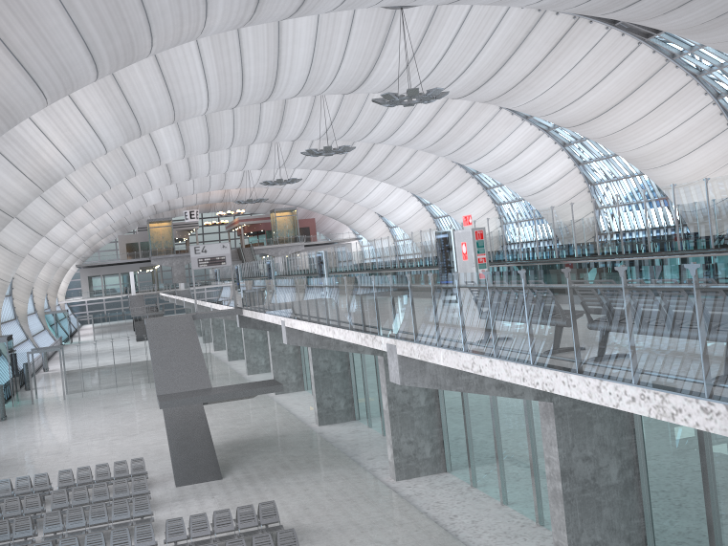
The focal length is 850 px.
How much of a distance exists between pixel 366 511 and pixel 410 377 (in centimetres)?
866

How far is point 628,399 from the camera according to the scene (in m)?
7.64

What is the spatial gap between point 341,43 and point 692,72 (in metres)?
21.1

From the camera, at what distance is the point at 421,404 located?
2479 centimetres

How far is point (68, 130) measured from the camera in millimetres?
42978

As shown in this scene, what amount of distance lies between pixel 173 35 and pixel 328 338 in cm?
1360

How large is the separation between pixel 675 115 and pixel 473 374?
43.9 meters

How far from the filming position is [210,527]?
21.7m

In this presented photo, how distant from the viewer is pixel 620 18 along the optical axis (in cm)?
3988

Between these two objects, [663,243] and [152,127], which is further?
[152,127]

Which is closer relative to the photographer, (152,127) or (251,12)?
(251,12)

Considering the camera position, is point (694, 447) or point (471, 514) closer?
point (694, 447)

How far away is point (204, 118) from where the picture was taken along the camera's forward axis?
61559 millimetres

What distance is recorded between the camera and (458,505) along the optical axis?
71.0ft

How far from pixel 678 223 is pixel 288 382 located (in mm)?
29992

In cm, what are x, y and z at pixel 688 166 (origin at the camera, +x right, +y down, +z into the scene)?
(2144, -702, 5580)

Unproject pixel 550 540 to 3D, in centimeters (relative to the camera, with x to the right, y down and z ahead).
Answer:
(402, 576, 1839)

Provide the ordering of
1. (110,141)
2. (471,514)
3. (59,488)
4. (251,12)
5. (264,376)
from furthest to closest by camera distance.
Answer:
(264,376)
(110,141)
(251,12)
(59,488)
(471,514)

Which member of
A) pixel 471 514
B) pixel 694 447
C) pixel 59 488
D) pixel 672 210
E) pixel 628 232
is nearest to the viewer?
pixel 694 447

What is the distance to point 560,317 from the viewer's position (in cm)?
864

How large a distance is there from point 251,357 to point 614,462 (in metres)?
40.0

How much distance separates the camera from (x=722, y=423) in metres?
6.44

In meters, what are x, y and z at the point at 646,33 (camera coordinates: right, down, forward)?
(16.10, -13.64, 47.97)
